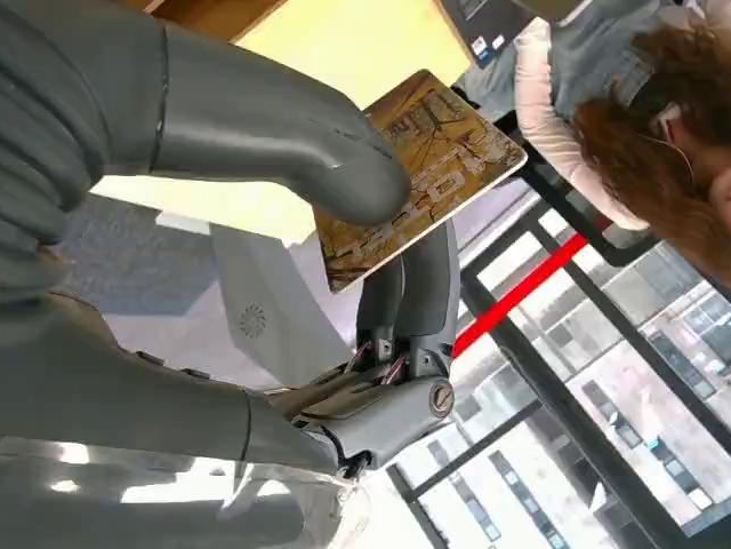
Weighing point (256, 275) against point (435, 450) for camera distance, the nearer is point (256, 275).
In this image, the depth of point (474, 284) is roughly 3.8 metres.
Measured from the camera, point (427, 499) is 3.7 metres away.
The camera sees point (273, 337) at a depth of 1.4 metres.
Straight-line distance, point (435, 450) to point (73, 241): 3.0 metres.
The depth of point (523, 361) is 3.4 metres.
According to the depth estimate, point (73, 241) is 1.5 metres from the camera.
